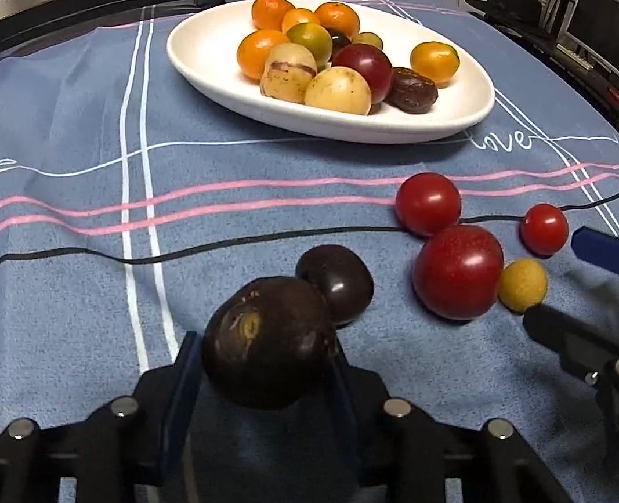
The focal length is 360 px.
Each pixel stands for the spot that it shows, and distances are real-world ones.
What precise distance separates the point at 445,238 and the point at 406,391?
6.1 cm

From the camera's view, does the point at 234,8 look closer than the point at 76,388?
No

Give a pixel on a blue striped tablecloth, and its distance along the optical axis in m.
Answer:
(26,241), 0.130 m

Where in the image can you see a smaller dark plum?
[336,283]

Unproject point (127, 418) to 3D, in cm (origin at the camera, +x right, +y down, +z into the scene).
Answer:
(-4.0, 3.9, 6.7)

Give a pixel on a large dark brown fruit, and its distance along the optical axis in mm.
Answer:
(268, 341), 98 mm

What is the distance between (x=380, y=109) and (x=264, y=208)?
0.121m

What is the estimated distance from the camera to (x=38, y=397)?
3.94 inches

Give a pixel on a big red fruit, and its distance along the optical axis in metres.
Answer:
[458, 271], 0.127 metres

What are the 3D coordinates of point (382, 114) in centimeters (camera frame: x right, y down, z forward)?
(5.1, -9.2, 22.6)

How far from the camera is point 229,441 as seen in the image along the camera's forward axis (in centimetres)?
10.9

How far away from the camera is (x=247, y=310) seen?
0.107 m

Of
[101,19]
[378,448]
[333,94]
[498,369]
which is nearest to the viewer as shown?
[378,448]

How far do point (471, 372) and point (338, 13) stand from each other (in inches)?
11.75

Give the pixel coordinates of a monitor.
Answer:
(618,19)

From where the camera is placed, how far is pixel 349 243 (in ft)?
0.536

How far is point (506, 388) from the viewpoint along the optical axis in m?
0.130

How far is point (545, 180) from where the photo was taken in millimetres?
214

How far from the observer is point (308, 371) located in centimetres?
9.8

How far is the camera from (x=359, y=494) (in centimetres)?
10.2

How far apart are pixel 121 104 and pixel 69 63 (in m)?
0.132

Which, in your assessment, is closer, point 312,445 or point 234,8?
point 312,445

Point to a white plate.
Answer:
(462, 112)
